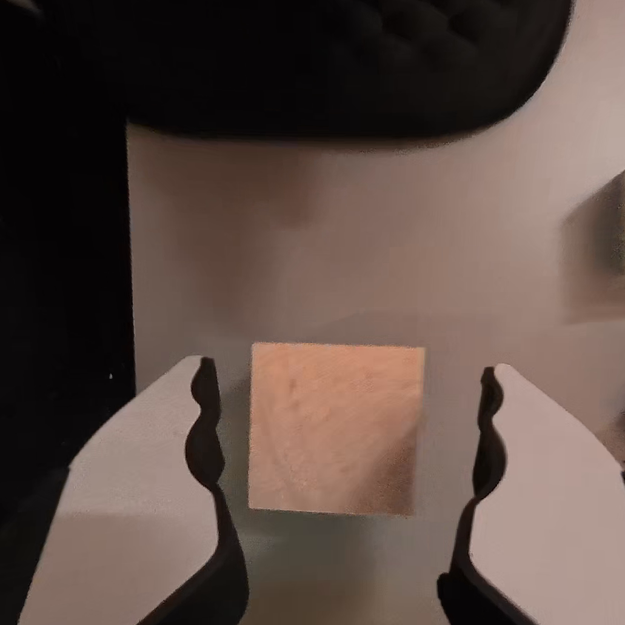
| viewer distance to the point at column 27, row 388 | 20.8 cm |
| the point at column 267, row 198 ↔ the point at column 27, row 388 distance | 12.5 cm |
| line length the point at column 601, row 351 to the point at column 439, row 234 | 7.7 cm |
